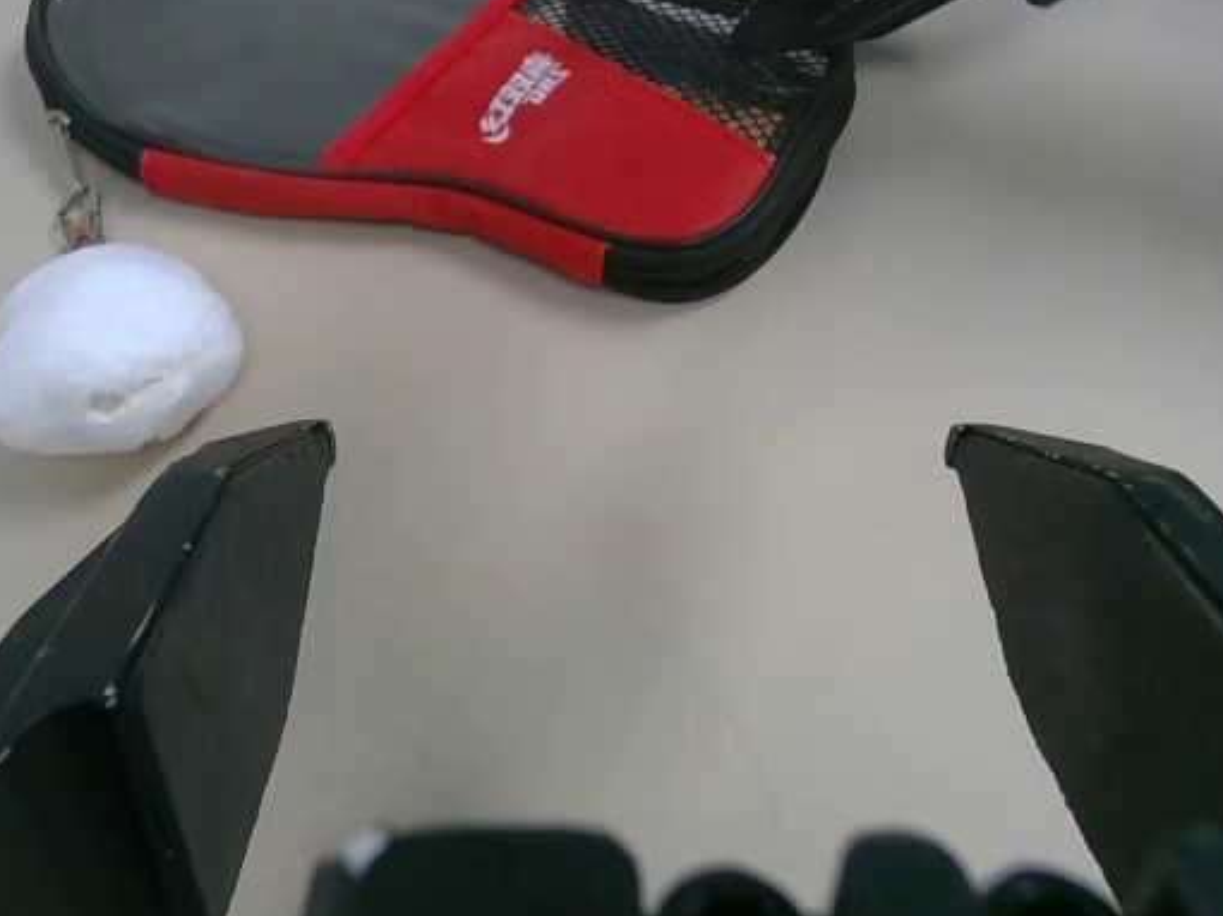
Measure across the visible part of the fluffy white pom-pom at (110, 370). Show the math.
Physical span ≈ 4.9 cm
Endpoints: (110, 245), (110, 452)
Span in the image = 452 - 245 = 207 px
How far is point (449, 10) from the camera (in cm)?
30.7
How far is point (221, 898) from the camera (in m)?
0.070
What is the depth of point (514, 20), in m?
0.294
